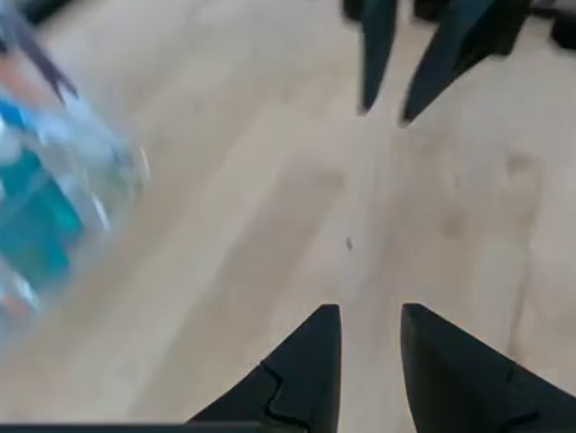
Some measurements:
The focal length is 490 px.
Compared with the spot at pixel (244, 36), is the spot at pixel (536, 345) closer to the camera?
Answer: yes
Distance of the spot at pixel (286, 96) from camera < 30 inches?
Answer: yes
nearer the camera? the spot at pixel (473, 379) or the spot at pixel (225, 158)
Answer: the spot at pixel (473, 379)
